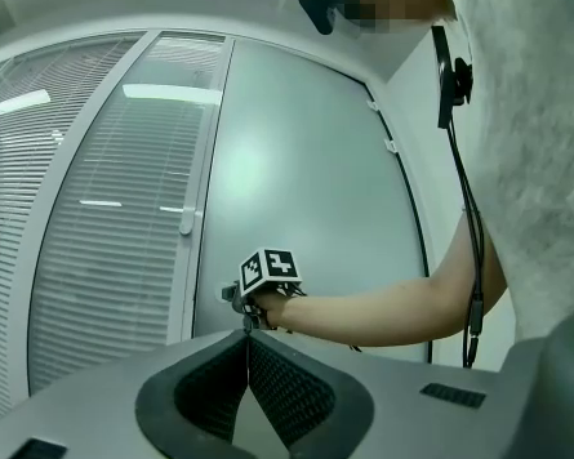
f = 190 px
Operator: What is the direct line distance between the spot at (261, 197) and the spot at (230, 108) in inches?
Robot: 14.5 in
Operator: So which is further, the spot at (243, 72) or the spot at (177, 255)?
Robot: The spot at (243, 72)
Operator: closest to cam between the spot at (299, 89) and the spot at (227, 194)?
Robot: The spot at (227, 194)
